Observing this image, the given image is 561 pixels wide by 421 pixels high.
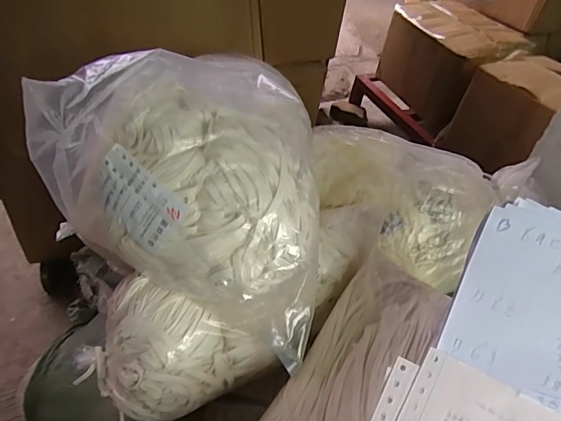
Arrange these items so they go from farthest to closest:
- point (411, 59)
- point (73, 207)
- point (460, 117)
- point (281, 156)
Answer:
1. point (411, 59)
2. point (460, 117)
3. point (73, 207)
4. point (281, 156)

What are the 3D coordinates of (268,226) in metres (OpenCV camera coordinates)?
(-0.012, 0.014, 0.380)

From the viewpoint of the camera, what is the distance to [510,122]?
153.5 centimetres

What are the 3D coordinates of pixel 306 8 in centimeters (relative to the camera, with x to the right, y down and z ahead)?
(7.6, -62.8, 131.9)

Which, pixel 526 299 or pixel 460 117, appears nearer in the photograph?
pixel 526 299

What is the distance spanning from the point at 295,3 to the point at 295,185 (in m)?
1.084

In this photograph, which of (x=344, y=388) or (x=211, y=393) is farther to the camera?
(x=211, y=393)

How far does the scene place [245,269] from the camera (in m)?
0.379

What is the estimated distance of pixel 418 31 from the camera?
1.882 metres

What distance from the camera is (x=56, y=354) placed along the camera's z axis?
62.7 centimetres

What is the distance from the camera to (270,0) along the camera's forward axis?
49.35 inches

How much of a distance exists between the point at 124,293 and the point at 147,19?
0.541m

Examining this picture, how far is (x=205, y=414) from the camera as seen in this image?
0.473 m

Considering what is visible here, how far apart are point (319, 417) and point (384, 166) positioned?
1.459 feet

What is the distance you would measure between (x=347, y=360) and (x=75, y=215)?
33.8 cm

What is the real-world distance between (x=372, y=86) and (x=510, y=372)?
208.7cm

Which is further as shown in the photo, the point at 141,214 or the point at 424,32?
the point at 424,32

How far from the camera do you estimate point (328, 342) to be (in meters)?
0.414

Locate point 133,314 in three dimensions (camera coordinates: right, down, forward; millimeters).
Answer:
(-152, 107, 414)

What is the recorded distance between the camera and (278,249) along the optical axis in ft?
1.253

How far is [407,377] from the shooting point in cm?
31.1

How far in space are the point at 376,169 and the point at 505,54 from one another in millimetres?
1371

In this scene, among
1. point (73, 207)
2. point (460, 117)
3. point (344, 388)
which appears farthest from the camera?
point (460, 117)
